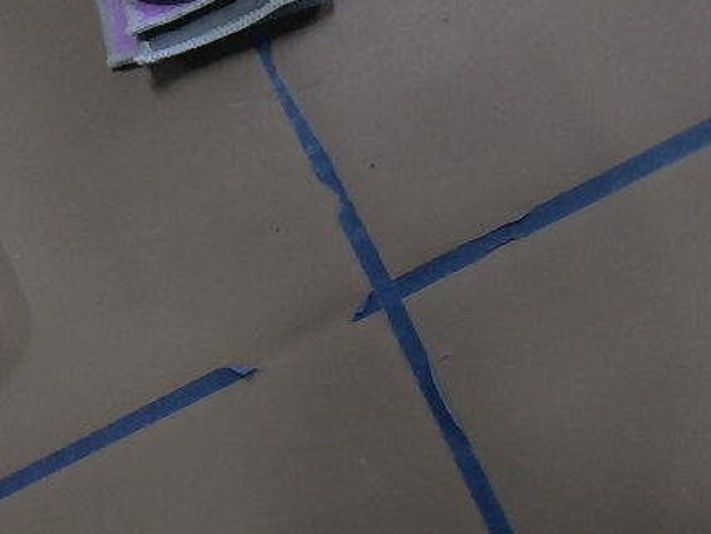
1. depth from camera for point x=619, y=357
Answer in inches. Format: JSON
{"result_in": 13.5}
2. depth from camera for point x=158, y=300
Answer in inches. Format: JSON
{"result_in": 15.1}
3. depth from camera for point x=623, y=45
Answer in inches. Format: JSON
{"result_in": 13.7}
4. depth from camera for point x=435, y=481
Answer in inches. Format: JSON
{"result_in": 13.9}
5. depth from camera for point x=50, y=72
Answer in inches. Format: JSON
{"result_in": 15.7}
6. depth from camera for point x=355, y=329
Answer in inches. Format: JSON
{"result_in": 14.3}
7. From the camera, how far is point x=191, y=108 (inches)? Format: JSON
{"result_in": 15.1}
8. Can you estimate how far point x=355, y=329 is from point x=191, y=108 (inches)? Format: JSON
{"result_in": 5.5}
